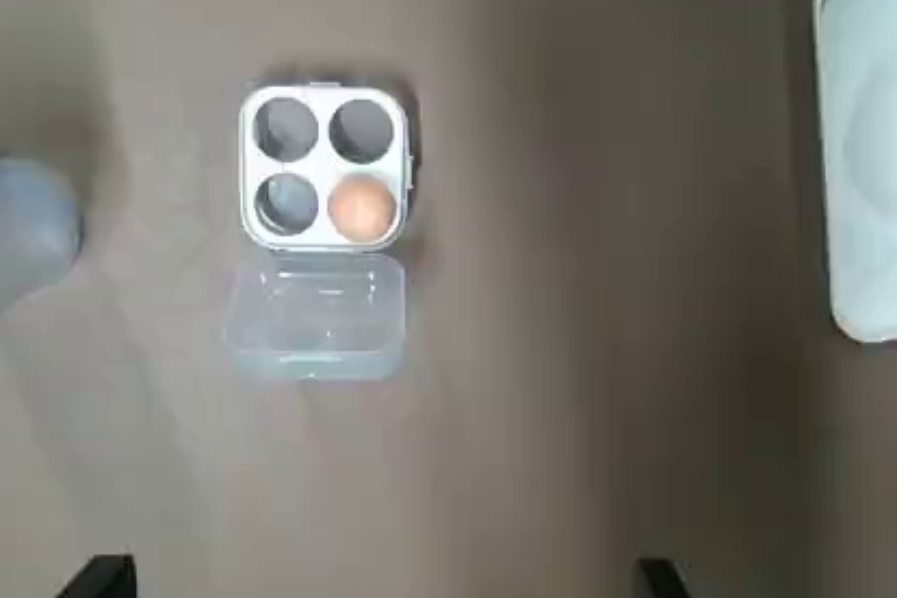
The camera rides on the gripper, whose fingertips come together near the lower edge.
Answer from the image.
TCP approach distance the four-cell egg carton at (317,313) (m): 0.35
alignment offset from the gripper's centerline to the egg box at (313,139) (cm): 8 left, 10 up
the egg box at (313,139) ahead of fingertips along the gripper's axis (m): 0.39
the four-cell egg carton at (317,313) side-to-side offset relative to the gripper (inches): 3 left
